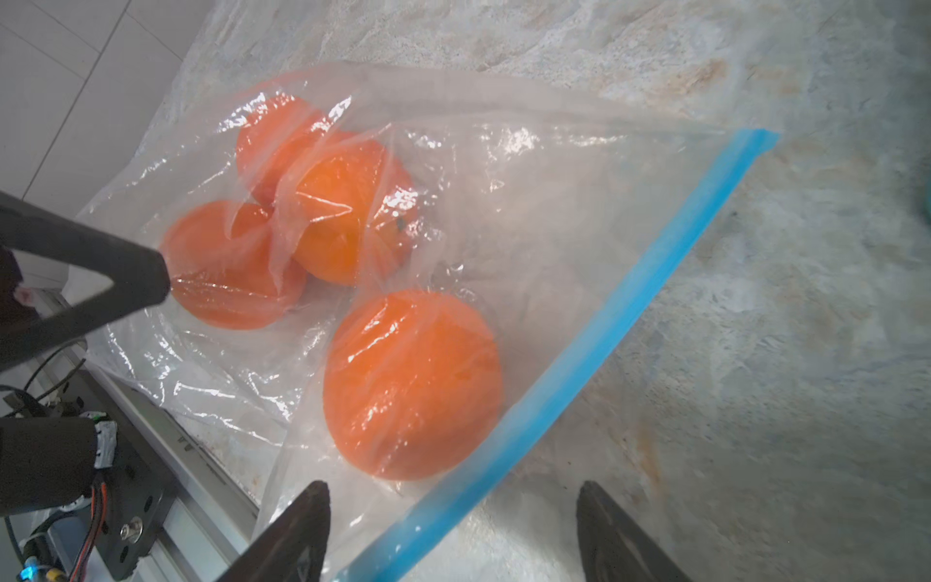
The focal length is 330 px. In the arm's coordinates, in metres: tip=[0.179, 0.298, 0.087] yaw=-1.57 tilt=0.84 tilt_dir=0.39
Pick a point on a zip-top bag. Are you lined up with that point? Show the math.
Zip-top bag: pixel (503, 201)
Spot straight below the gripper: (514, 460)
Offset right in the picture ≈ 0.000 m
Offset up in the picture ≈ 0.139 m
Picture right, in the arm's axes = (cos(yaw), sin(yaw)) = (cos(-1.57), sin(-1.57)) = (0.001, -1.000)
Picture up, in the arm's axes = (-sin(yaw), cos(yaw)) = (1.000, 0.001)
Move = offset right × picture right + offset up × picture up = 0.000 × (0.001, -1.000) + 0.139 × (1.000, 0.001) = (0.139, 0.000) m
Target = tip + move = (0.179, 0.298) + (0.139, 0.000) = (0.318, 0.298) m
Length of the move = √(0.139² + 0.000²) = 0.139 m
Lined up (within 0.02 m)? 0.139 ≥ 0.02, so no
